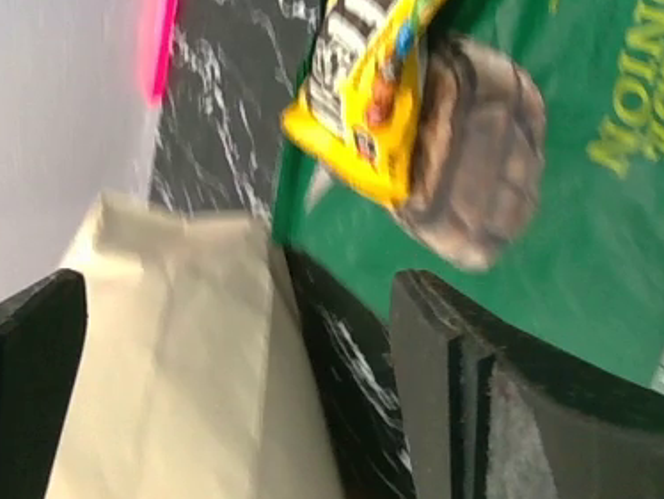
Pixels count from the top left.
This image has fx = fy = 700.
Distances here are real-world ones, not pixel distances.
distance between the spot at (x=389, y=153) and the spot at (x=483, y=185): 3.8 cm
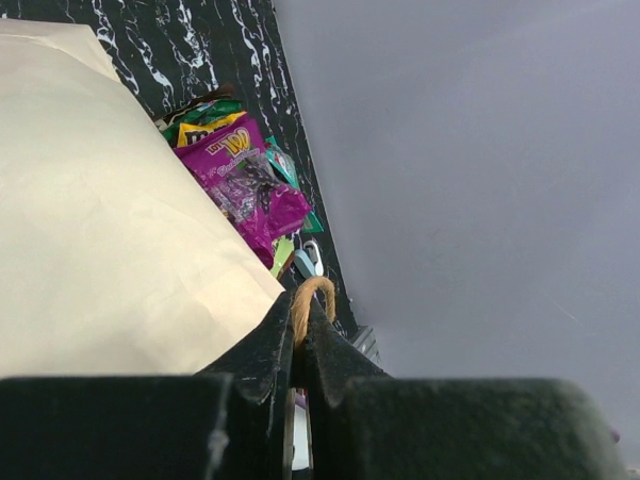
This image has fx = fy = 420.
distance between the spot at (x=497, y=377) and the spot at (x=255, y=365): 87.4 cm
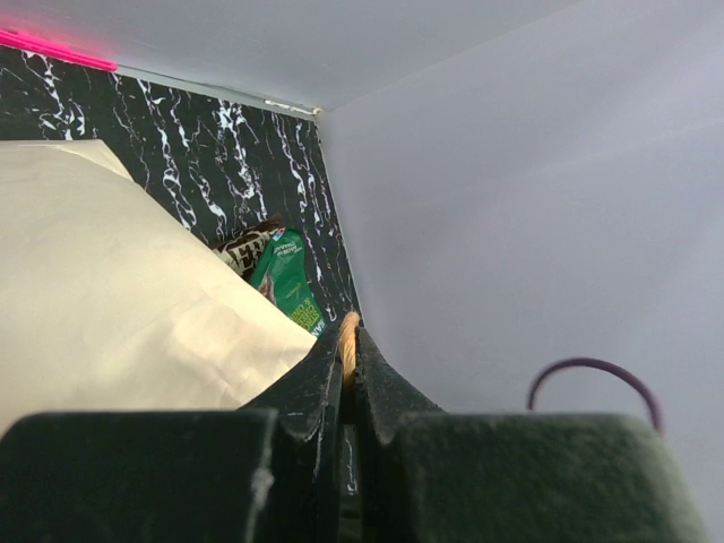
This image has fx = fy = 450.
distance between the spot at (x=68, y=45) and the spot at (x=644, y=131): 78.3 cm
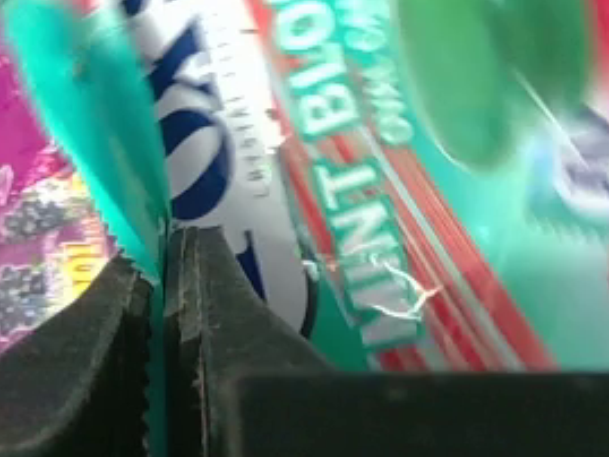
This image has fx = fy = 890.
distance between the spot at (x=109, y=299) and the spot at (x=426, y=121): 6.9 cm
